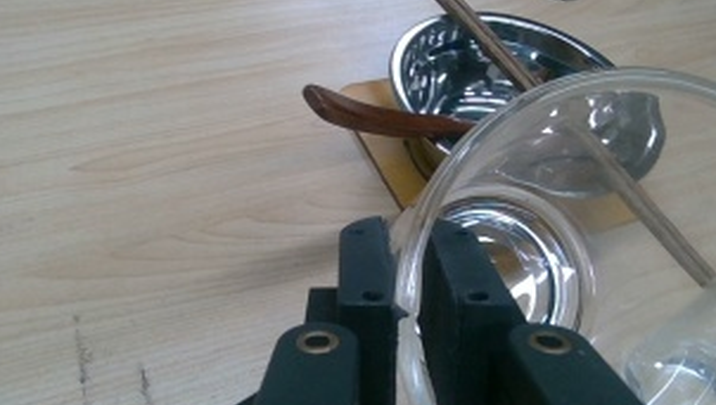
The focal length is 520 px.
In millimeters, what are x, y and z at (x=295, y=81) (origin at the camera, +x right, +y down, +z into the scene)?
(-38, -73, 315)

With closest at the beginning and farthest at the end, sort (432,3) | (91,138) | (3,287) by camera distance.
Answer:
(3,287)
(91,138)
(432,3)

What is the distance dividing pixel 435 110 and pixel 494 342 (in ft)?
0.707

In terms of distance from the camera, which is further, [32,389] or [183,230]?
[183,230]

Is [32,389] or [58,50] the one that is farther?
[58,50]

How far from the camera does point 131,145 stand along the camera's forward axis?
26.4 centimetres

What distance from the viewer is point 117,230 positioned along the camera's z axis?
0.761 ft

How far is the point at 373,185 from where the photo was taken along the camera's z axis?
273 millimetres

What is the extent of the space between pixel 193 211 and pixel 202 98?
0.081m

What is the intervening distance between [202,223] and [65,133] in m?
0.091

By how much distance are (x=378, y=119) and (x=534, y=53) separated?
154 millimetres

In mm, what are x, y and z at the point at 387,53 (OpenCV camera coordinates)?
(19, -99, 348)

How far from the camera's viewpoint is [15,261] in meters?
0.215

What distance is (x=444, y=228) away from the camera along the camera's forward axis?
4.32 inches

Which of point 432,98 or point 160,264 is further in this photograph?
point 432,98

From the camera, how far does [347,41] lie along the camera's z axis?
348mm

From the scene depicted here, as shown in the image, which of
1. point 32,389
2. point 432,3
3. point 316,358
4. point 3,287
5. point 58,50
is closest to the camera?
point 316,358

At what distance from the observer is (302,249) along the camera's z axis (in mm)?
241

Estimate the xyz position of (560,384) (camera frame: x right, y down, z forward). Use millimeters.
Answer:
(25, 23, 63)

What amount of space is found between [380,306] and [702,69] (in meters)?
0.430

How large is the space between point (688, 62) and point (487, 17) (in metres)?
0.209

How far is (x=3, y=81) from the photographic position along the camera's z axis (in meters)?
0.277

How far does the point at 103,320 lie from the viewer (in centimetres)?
20.5
